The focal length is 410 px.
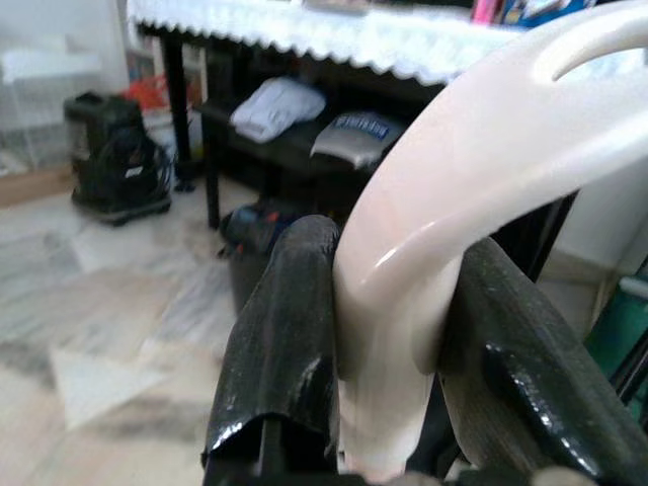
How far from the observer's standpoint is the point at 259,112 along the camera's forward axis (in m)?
1.054

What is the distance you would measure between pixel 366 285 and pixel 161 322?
1127 mm

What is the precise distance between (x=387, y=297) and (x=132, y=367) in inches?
41.48

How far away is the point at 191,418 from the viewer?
86.6 centimetres

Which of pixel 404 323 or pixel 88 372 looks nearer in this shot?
pixel 404 323

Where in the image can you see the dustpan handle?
(415,294)

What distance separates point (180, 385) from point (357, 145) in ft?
2.250

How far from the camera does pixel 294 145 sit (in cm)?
102.4

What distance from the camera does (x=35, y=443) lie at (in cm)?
80.8

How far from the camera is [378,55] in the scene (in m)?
0.916

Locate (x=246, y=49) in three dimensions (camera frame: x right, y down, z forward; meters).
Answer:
(-0.234, -0.494, 1.123)

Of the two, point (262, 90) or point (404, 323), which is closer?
point (404, 323)

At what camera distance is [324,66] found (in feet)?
3.275

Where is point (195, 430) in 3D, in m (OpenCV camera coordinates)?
(-0.285, 0.423, 0.847)

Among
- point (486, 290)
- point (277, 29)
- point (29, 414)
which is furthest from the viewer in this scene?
point (277, 29)

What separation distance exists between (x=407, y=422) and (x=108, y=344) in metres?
1.090

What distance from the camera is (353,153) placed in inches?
36.72

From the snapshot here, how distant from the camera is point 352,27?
93.0cm
